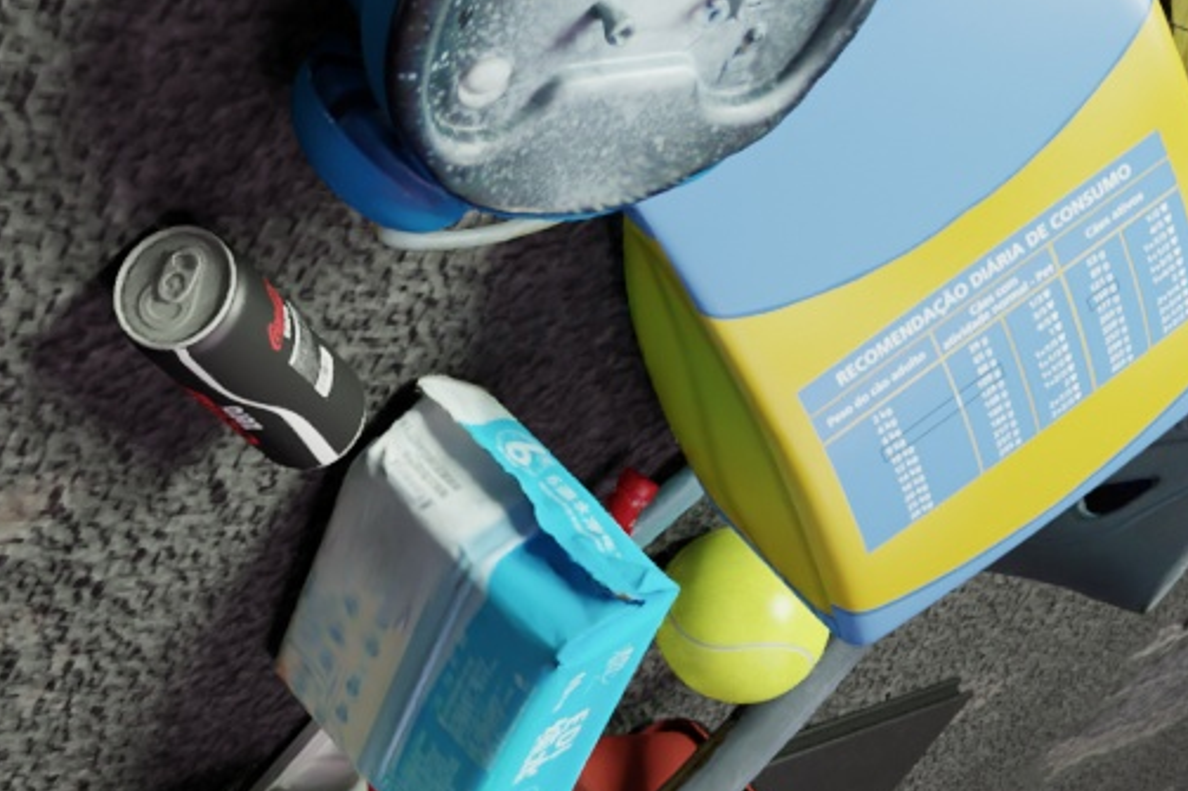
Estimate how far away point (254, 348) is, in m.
0.50
